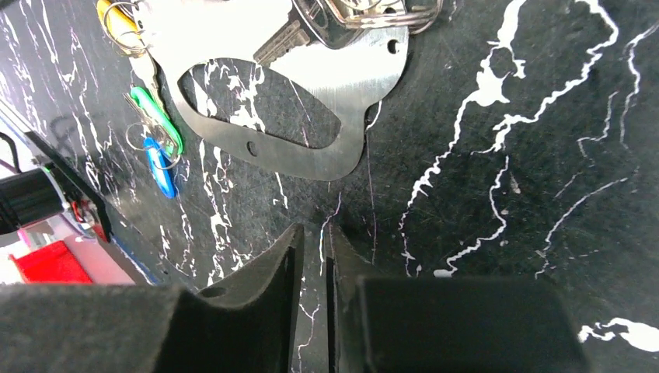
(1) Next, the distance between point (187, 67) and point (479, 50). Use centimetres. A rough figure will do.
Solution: Roughly 14 cm.
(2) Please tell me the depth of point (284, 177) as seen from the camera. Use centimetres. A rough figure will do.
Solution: Roughly 16 cm.
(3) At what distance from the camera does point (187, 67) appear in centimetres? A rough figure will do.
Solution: Roughly 17 cm.
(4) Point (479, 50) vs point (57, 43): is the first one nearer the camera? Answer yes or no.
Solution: Yes.
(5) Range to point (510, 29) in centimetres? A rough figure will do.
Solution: Roughly 8 cm.
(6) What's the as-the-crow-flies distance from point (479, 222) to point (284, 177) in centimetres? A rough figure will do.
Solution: Roughly 9 cm.
